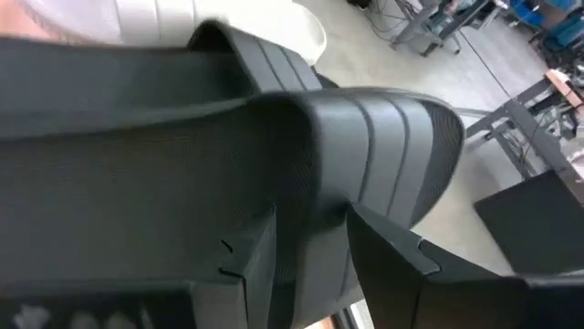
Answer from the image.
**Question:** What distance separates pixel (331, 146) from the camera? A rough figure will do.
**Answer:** 10 centimeters.

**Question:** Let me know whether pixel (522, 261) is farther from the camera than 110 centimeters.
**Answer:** Yes.

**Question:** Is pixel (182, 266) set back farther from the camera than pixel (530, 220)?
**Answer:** No.

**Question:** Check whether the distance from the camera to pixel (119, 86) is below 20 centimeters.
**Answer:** Yes.

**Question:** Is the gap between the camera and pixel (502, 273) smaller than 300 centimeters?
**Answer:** Yes.

